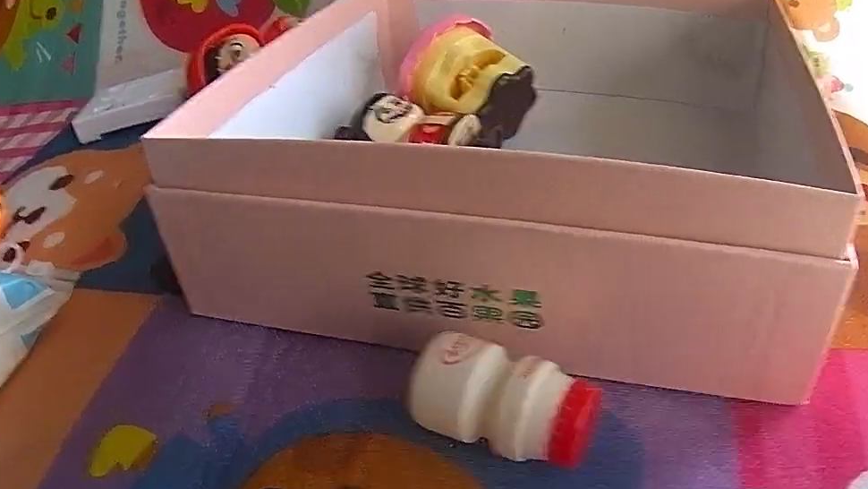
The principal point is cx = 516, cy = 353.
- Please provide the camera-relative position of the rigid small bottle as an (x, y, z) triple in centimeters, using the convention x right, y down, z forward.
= (-1.0, 1.3, 15.8)
